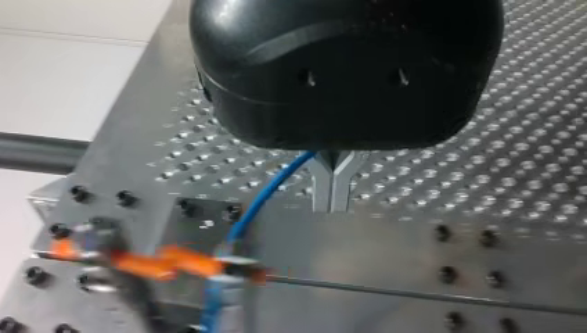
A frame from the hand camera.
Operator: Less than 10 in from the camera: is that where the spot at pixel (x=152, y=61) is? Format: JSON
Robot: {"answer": false}
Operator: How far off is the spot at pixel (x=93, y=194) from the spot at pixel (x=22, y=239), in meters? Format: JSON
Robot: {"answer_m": 0.952}
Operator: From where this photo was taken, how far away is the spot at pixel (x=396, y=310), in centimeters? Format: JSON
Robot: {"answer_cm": 24.8}
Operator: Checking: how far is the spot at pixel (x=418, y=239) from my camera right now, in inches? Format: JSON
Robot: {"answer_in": 11.0}
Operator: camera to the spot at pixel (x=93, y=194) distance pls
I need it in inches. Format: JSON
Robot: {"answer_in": 11.2}
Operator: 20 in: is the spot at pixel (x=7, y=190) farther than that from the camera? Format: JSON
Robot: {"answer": true}
